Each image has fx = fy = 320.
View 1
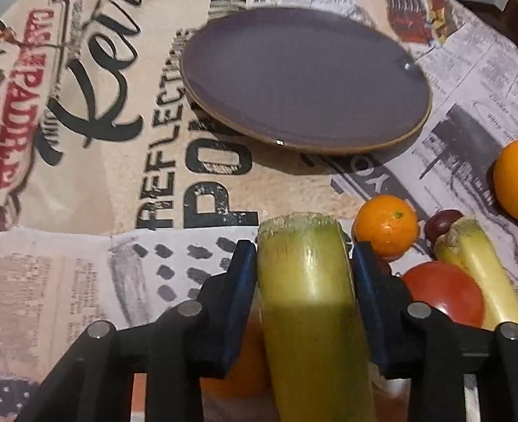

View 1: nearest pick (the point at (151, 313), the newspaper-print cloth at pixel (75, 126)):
the point at (151, 313)
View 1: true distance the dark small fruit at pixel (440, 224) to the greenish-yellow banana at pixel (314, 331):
10.9 cm
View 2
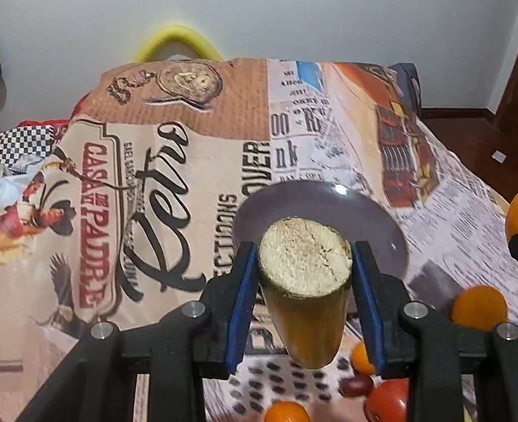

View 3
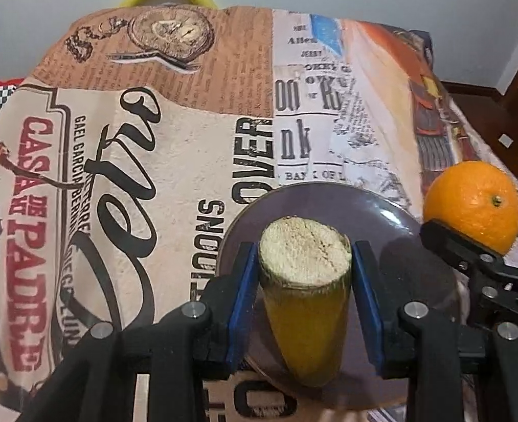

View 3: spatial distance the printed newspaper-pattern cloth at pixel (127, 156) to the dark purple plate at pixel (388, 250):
24.4 cm
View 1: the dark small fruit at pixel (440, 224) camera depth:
15.9 cm
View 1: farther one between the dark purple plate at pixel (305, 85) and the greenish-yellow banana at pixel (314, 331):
the dark purple plate
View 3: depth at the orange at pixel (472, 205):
14.0 cm
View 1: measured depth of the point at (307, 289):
10.1 cm
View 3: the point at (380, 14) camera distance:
112.4 cm
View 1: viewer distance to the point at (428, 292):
11.2 cm
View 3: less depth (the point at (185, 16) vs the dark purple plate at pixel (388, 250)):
the dark purple plate at pixel (388, 250)
